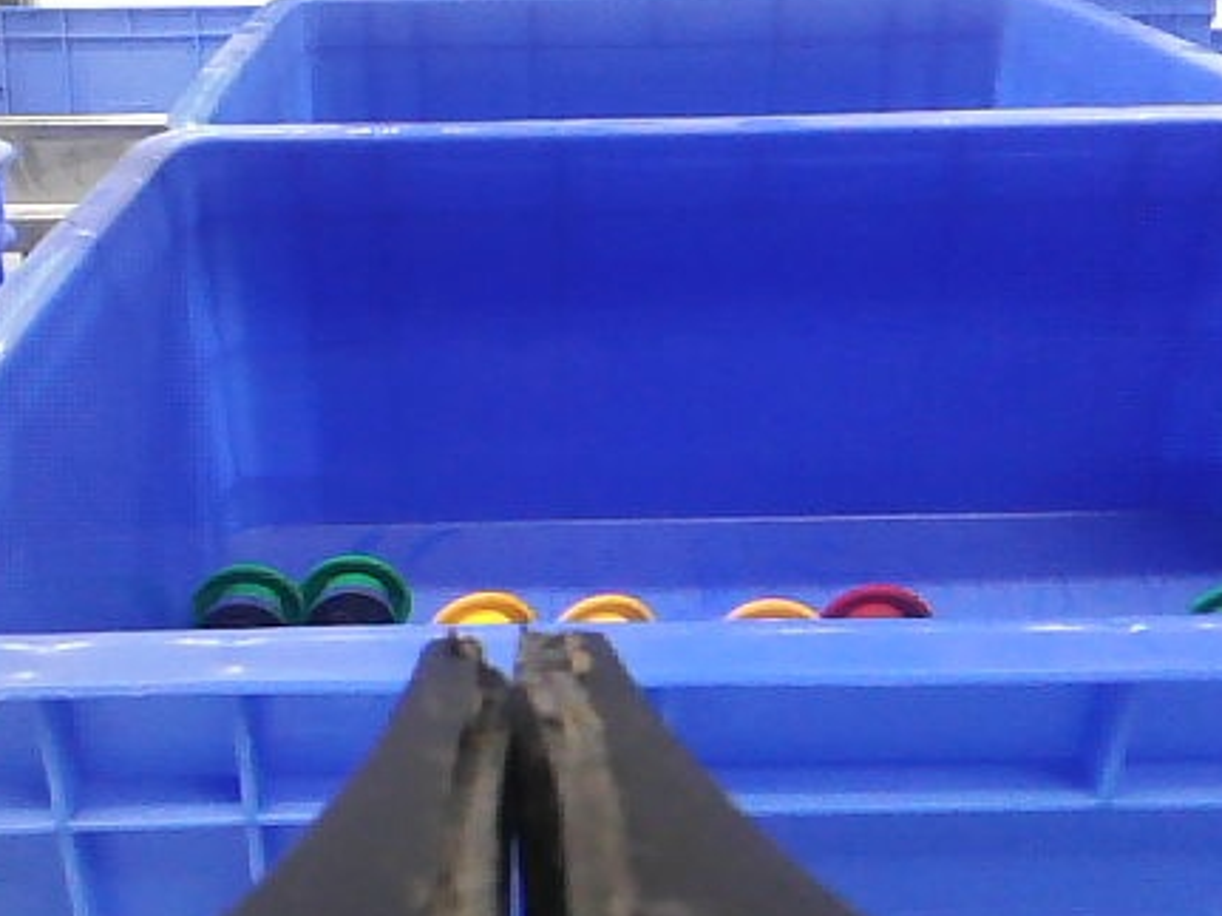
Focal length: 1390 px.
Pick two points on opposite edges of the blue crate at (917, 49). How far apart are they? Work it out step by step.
Physical size ≈ 42.5 cm
Edge pixels: (210, 63), (1182, 44)
Apparent size = √((1182 − 210)² + (63 − 44)²) = 972 px
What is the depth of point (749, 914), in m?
0.072
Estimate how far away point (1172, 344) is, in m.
0.520
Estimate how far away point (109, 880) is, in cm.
22.5
